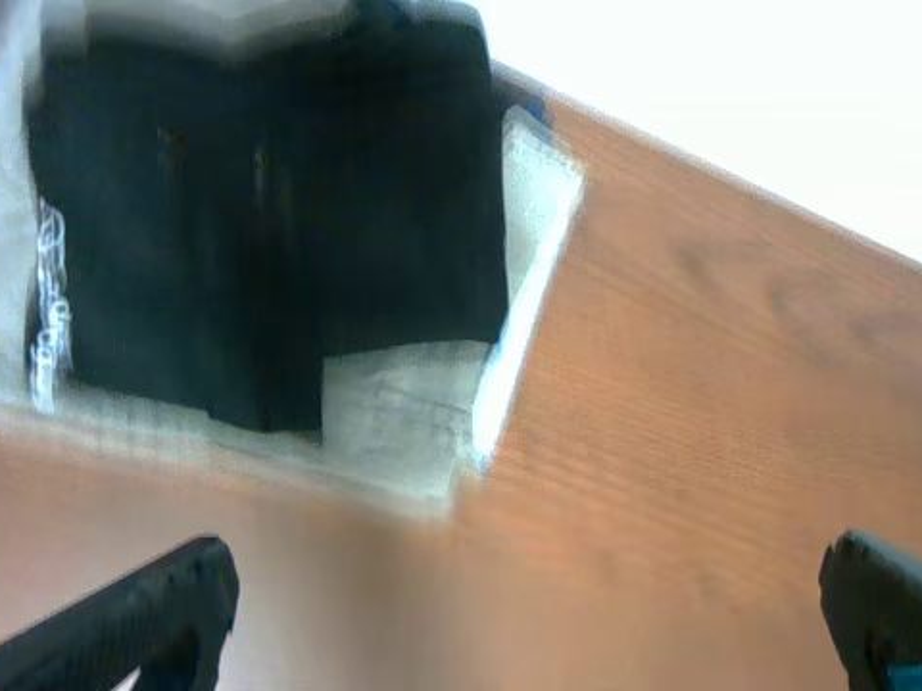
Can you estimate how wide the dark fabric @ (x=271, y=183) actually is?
198 millimeters
